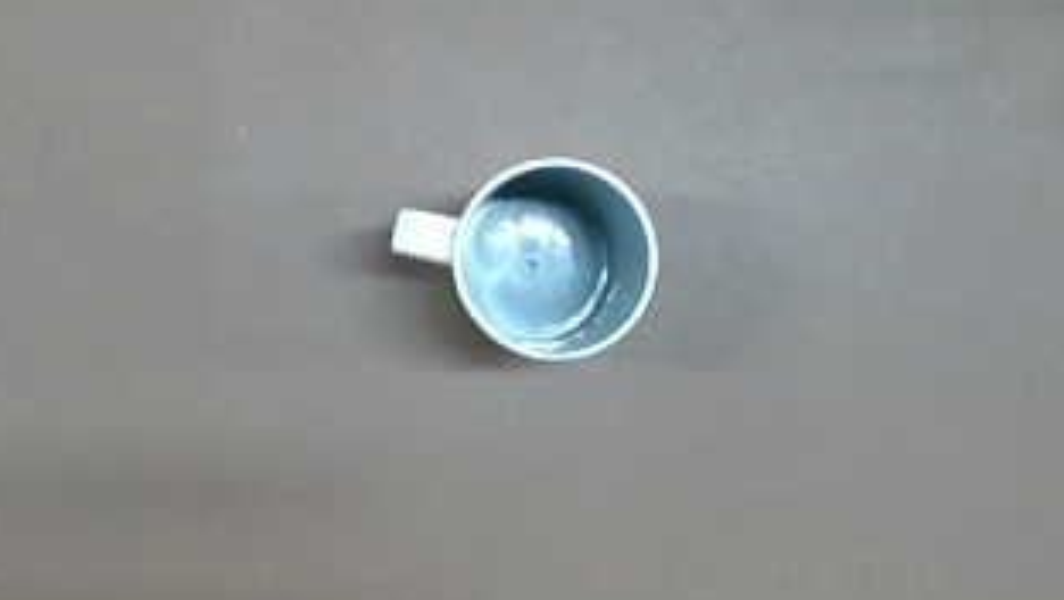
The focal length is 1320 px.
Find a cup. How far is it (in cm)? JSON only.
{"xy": [547, 253], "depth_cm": 60.3}
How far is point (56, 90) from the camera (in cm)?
61.5
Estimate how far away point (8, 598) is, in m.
0.638
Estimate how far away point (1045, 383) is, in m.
0.633
